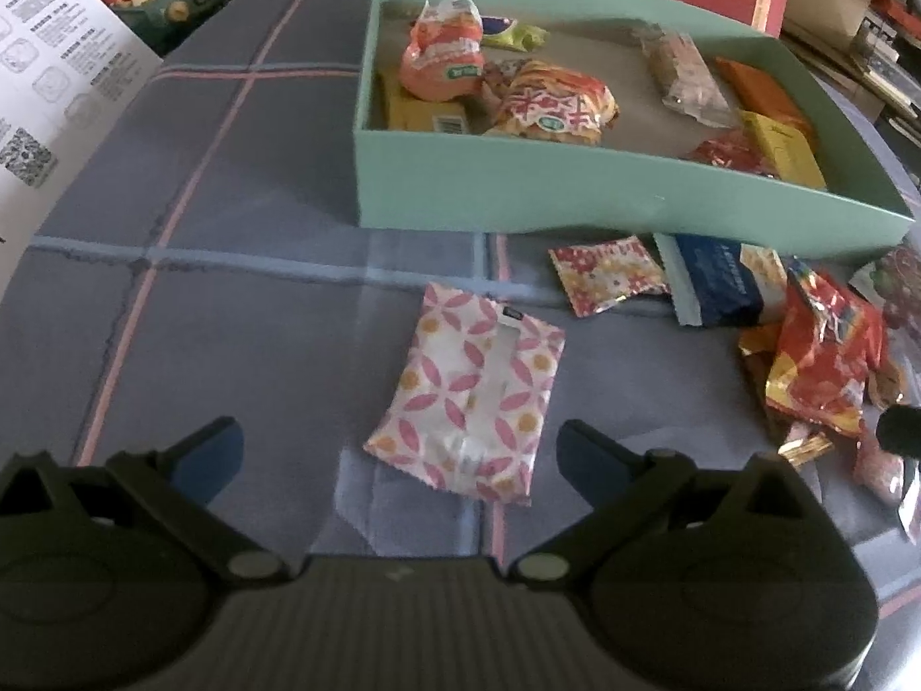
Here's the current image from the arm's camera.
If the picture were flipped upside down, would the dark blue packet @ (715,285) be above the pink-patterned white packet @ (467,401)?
no

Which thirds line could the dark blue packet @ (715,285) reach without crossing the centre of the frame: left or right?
right

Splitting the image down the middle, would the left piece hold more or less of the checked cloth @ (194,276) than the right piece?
more

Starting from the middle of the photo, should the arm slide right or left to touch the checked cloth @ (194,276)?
left

